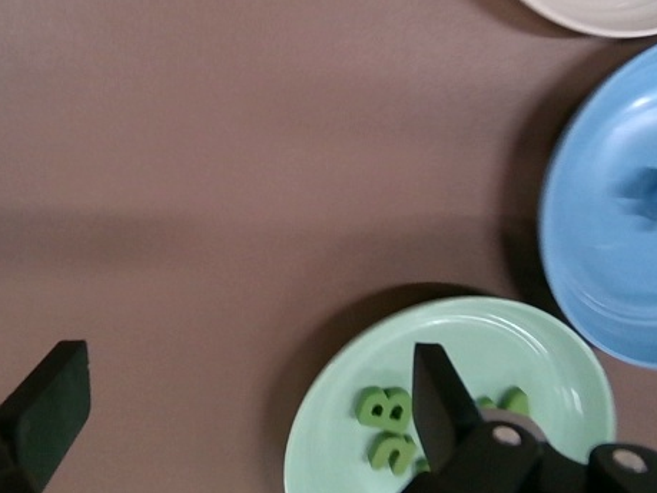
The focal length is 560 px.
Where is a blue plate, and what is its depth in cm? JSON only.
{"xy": [641, 187], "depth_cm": 32.5}
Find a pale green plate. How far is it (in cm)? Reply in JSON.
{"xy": [501, 343], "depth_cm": 33.1}
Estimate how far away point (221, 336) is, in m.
0.31
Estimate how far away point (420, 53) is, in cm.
29.7
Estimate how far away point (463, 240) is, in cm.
32.1
